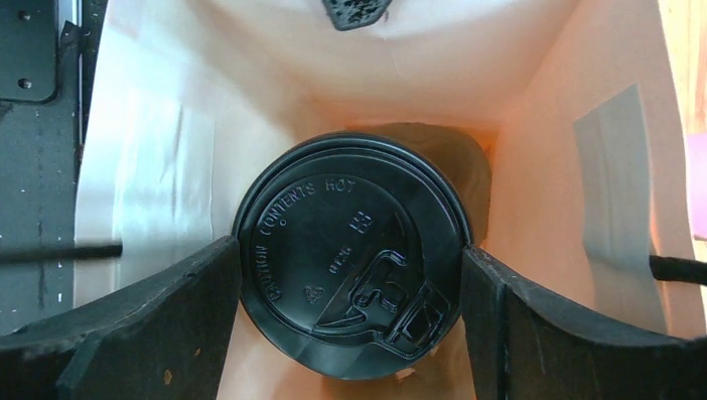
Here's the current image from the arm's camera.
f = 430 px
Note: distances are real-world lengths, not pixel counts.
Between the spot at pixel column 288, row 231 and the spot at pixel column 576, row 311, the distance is 9.1 centimeters.
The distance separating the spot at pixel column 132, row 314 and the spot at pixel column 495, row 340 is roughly 7.9 centimeters.
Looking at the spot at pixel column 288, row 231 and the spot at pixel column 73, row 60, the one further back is the spot at pixel column 73, row 60.
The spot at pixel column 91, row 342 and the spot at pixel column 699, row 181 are 47.3 centimeters apart.
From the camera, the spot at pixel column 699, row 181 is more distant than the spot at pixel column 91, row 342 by 30.8 centimeters.
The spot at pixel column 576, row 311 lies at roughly 8.4 centimeters from the camera.
